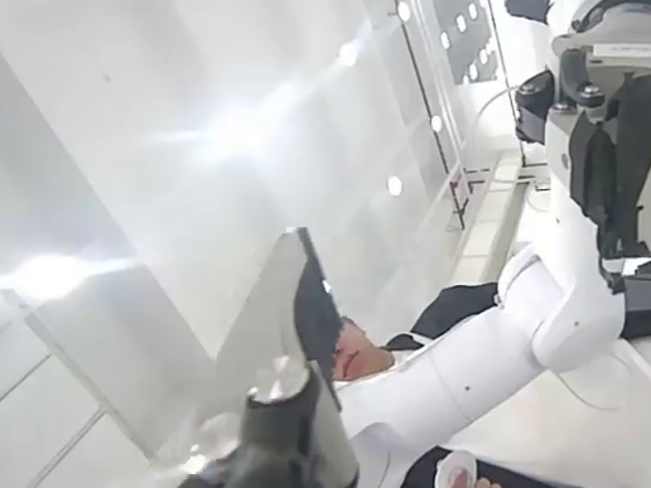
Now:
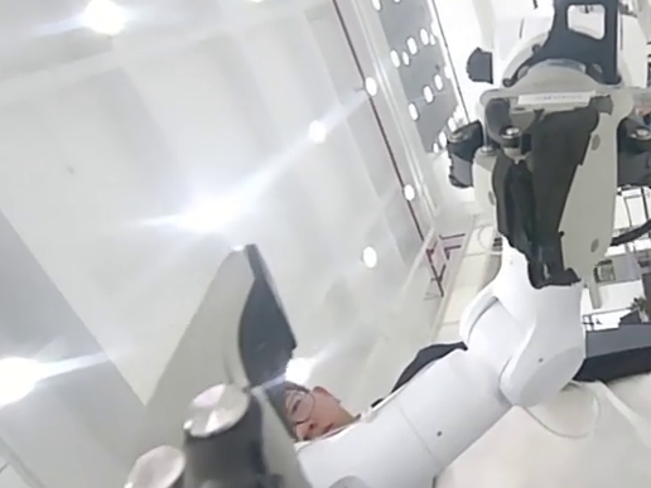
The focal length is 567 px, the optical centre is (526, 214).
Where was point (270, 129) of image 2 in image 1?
[301, 49]
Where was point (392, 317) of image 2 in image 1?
[414, 246]
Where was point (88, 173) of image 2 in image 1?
[124, 82]
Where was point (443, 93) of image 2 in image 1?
[476, 23]
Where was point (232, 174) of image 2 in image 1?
[263, 93]
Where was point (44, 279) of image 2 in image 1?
[83, 184]
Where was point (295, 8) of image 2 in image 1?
out of view
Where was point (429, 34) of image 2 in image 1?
out of view
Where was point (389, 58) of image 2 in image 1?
out of view
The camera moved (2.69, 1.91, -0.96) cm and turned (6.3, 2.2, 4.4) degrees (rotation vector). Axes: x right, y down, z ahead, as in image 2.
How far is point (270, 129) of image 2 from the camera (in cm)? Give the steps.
Match in image 1: (301, 49)
Lens distortion: small
Without the rotation = (301, 49) rotated by (-6.3, -2.2, -4.4) degrees = (272, 131)
Disparity in x = 272 - 270 = 2 px, too small to triangulate
Estimated depth ≈ 580.3 cm
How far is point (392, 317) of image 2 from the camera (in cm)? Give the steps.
Match in image 1: (414, 246)
Lens distortion: small
Without the rotation = (414, 246) rotated by (-6.3, -2.2, -4.4) degrees = (395, 319)
Disparity in x = 395 - 392 = 3 px, too small to triangulate
Estimated depth ≈ 658.5 cm
